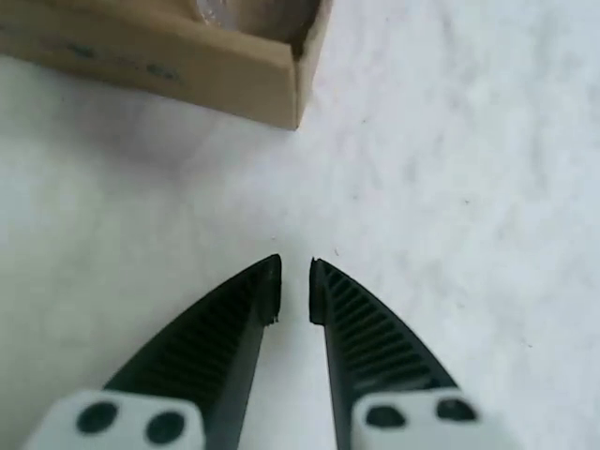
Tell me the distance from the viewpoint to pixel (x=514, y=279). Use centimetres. Pixel (x=514, y=279) sits about 16.4 cm away.
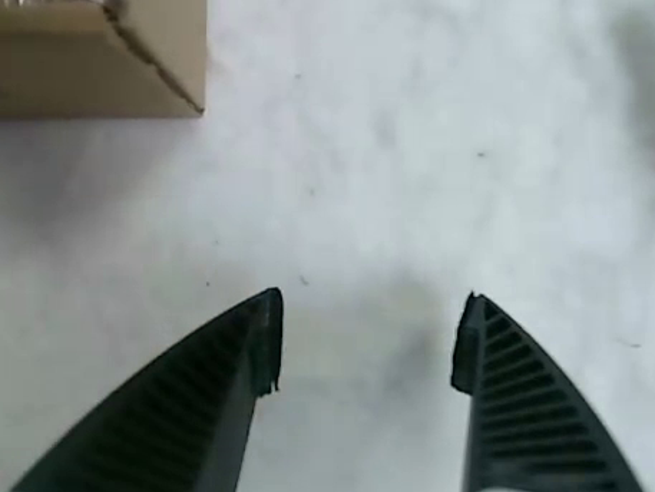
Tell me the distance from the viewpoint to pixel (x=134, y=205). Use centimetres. Pixel (x=134, y=205) sits about 17.0 cm away.
